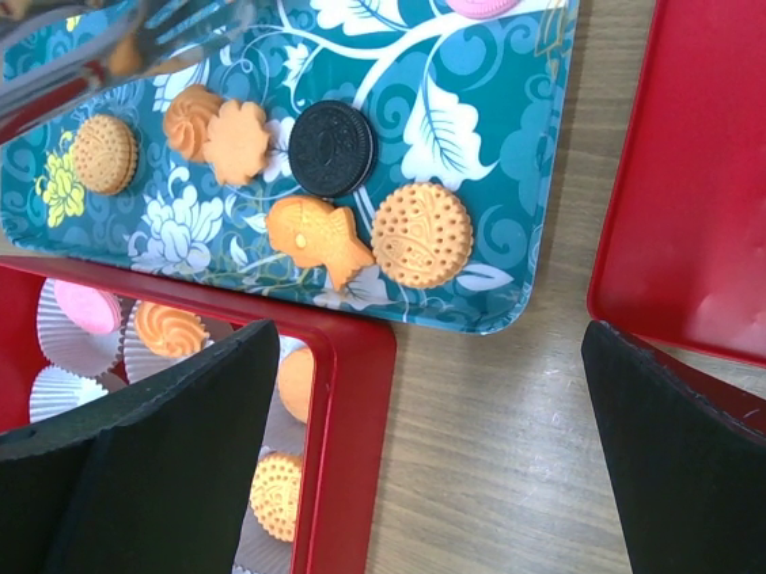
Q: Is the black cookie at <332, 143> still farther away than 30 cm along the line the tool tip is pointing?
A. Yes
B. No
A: B
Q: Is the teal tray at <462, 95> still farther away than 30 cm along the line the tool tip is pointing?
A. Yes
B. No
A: B
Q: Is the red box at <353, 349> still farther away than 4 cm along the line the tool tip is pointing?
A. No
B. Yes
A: B
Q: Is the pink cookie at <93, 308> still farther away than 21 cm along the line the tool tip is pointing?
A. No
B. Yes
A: A
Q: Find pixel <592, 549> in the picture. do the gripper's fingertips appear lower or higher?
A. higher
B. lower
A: A
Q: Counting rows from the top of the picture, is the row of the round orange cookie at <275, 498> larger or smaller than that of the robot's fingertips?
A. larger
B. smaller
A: A
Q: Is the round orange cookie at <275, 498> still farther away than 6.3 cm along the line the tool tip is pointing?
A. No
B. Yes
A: A
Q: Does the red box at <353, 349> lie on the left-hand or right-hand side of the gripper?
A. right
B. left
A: B
